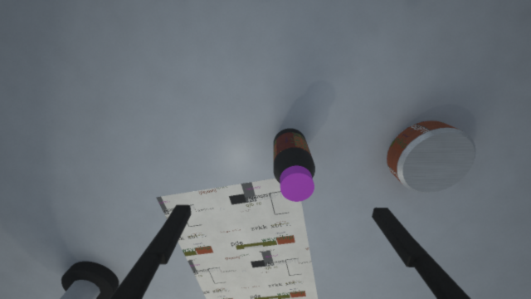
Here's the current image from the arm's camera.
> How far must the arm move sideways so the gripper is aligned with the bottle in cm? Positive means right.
+1.6
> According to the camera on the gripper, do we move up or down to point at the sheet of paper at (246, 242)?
down
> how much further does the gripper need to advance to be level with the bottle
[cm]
8.2
